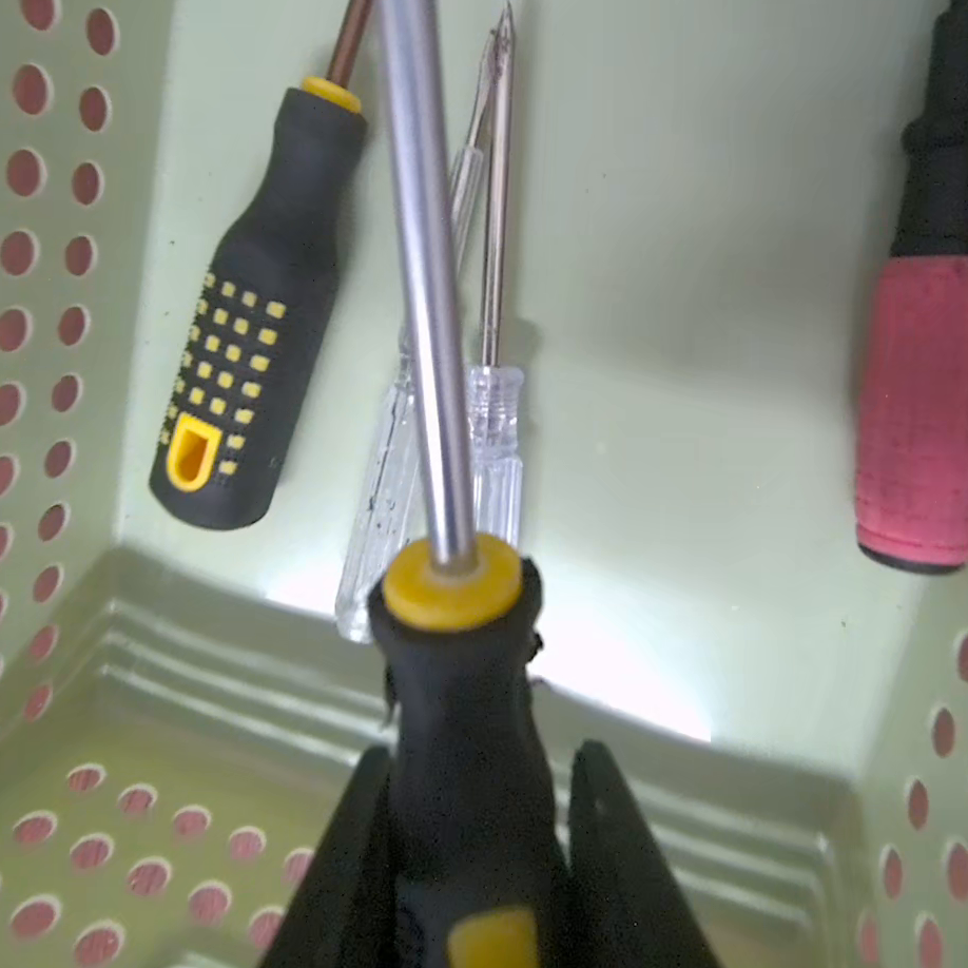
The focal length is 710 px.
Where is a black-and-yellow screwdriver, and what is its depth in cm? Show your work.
Location: (275, 266)
Edge pixels: (234, 222), (338, 253)
Span in the image = sqrt((338 - 234)**2 + (253 - 222)**2) = 109 px
Real span ~ 2.2 cm
Depth = focal length * real span / span in the image = 710 * 2.2 / 109 = 14.3 cm
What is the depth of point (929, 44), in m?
0.137
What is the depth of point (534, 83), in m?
0.152
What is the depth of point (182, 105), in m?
0.167
